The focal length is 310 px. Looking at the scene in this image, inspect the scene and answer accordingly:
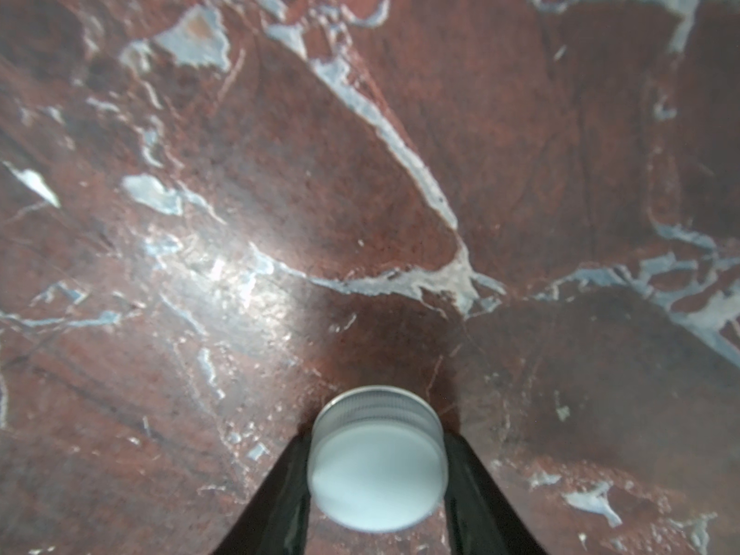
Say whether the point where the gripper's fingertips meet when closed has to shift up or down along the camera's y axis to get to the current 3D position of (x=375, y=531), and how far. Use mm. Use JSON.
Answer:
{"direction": "down", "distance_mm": 17}

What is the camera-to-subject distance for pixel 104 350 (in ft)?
0.286

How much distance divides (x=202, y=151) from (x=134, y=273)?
1.36 inches

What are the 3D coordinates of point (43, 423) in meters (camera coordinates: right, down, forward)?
(-0.098, 0.041, 0.097)

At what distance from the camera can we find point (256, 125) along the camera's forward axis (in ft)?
0.219

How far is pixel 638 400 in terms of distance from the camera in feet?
0.292

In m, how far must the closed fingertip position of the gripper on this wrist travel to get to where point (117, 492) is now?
0.089

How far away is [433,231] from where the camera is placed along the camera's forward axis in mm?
73

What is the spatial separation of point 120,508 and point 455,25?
6.45 inches

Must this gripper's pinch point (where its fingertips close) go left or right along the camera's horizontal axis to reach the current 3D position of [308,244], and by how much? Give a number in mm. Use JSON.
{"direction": "left", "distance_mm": 18}

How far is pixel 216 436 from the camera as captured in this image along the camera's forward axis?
3.84 inches

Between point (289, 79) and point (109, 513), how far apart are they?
142mm

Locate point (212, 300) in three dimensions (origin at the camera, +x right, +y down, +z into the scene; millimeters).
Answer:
(-40, 5, 81)

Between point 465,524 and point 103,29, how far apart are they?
13.1 cm

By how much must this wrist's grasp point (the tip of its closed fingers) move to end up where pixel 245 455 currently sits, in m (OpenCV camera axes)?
(-0.042, 0.003, 0.004)

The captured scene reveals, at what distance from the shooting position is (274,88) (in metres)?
0.064

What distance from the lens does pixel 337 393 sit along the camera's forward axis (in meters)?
0.091

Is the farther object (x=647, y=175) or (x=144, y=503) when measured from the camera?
(x=144, y=503)

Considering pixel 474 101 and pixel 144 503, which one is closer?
pixel 474 101

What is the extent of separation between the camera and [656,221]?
0.071 meters

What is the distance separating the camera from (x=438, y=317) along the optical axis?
8.1 centimetres

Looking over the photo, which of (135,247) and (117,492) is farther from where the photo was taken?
(117,492)

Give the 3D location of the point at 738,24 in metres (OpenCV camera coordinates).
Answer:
(0.072, -0.046, 0.058)

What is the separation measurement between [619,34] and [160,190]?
0.331 feet

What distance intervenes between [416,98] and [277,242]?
0.142 ft
